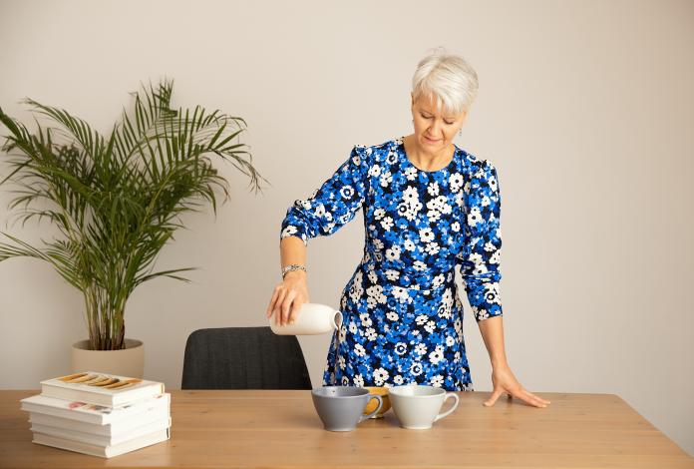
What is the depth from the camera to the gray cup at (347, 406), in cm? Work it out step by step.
Edge pixels: (313, 403), (382, 403)
Real span across the view ~ 14.7 cm
Span in the image = 382 - 313 = 69 px
Focal length ~ 760 px
Distance from the camera = focal length * real span / span in the image = 760 * 14.7 / 69 = 161.9 cm
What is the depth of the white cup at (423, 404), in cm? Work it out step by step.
Edge pixels: (389, 402), (459, 402)
Real span across the view ~ 15.0 cm
Span in the image = 459 - 389 = 70 px
Distance from the camera = focal length * real span / span in the image = 760 * 15.0 / 70 = 162.9 cm
